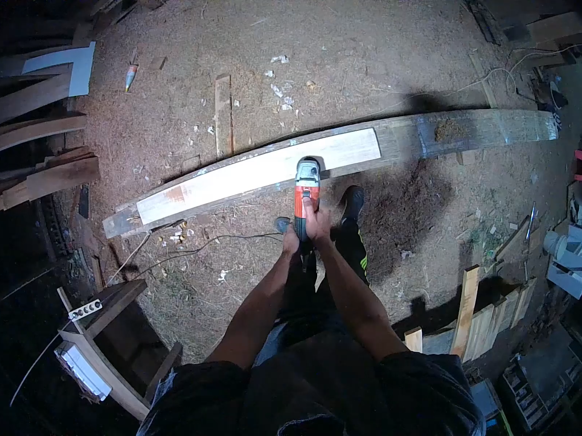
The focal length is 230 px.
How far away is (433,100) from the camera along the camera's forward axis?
37.04 inches

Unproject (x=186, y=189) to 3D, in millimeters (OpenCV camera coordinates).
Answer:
(-349, -97, 691)

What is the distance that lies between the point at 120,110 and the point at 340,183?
156.9 cm

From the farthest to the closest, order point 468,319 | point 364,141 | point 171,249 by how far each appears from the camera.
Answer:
1. point 171,249
2. point 468,319
3. point 364,141

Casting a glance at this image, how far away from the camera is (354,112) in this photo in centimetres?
102.4

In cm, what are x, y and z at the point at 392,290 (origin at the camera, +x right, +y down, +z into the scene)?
(66.9, 48.2, 132.0)

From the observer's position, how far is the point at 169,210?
715 mm

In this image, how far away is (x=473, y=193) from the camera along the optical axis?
1097 mm

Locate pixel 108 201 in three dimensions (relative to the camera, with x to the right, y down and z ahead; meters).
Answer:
(-1.361, -0.123, 1.260)

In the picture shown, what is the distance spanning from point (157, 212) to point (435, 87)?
59.14 inches

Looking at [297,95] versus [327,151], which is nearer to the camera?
[327,151]

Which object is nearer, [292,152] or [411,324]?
[292,152]

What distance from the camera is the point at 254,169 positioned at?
0.67 m

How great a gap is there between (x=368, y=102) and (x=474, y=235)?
3.758 feet

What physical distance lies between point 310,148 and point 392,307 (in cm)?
127.3

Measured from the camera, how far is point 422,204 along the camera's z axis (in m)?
1.14

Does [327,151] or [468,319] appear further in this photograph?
[468,319]

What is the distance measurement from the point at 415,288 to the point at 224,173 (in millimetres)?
1379

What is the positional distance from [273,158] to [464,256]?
4.720 ft

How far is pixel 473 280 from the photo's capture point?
83.8cm

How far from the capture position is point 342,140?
0.60 m

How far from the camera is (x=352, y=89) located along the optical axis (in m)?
0.99

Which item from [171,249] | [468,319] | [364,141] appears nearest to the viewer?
[364,141]
